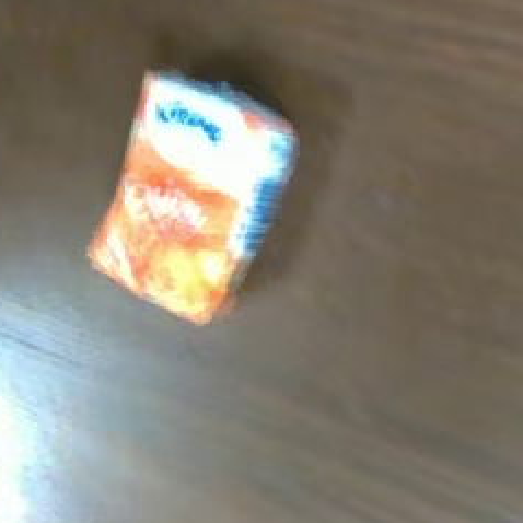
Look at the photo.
The maximum extent of the soft orange-and-white tissue pack is roughly 7.8 cm.
A gripper closing on the soft orange-and-white tissue pack needs an opening of about 5.4 cm.
The estimated depth of the soft orange-and-white tissue pack from the camera is 23.4 cm.
